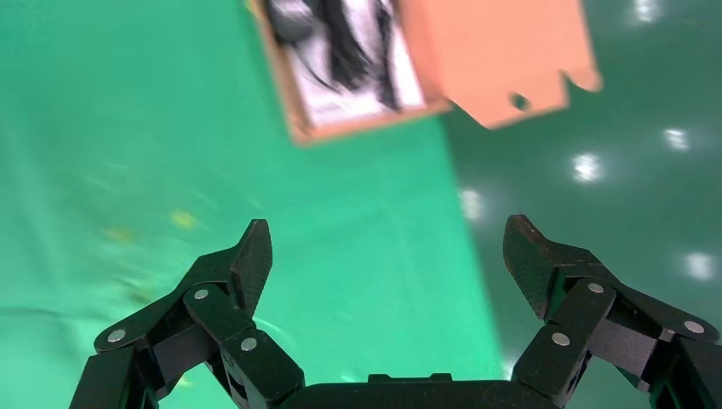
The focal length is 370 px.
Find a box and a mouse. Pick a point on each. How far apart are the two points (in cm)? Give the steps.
Box: at (495, 50), depth ≈ 45.4 cm
Mouse: at (294, 31), depth ≈ 41.2 cm
Gap across the image ≈ 23.9 cm
Depth gap = 45.4 - 41.2 = 4.2 cm
Total distance = √(gap across the image² + depth gap²) = √(23.9² + 4.2²) = 24.3 cm
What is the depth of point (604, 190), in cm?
52.7
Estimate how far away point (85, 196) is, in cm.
33.6
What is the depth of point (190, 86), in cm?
37.5
